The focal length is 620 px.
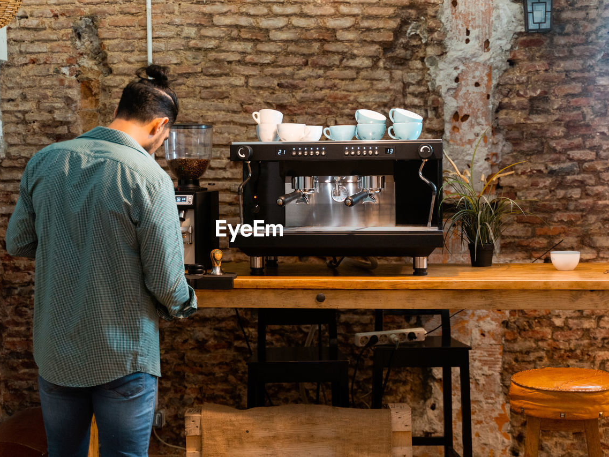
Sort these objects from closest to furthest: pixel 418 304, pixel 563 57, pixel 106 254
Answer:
pixel 106 254 → pixel 418 304 → pixel 563 57

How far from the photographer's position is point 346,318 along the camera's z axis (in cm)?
307

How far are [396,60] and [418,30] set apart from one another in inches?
6.7

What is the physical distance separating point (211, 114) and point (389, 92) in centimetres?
87

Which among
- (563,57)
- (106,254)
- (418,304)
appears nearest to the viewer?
(106,254)

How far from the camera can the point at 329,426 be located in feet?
7.71

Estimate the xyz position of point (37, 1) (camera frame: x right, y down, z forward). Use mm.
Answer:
(-1294, -1101, 2991)

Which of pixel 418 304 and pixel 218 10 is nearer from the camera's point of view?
pixel 418 304

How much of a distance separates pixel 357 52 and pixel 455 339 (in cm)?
142

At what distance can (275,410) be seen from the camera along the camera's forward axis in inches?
93.5

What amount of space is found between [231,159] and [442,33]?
1.28 metres

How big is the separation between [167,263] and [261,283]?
71 cm

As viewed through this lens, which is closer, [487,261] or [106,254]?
[106,254]

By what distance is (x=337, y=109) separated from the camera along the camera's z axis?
3001mm

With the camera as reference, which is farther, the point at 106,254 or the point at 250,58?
the point at 250,58

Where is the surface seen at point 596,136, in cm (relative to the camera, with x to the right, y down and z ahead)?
(137, -43, 290)

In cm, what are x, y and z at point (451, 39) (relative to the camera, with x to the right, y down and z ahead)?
(70, -89, 293)

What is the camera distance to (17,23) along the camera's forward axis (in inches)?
118

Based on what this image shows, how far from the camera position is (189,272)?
2.39 meters

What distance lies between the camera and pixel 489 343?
118 inches

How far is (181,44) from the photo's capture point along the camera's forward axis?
2.99m

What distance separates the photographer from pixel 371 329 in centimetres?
306

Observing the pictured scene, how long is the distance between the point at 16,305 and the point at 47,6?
1.47 metres
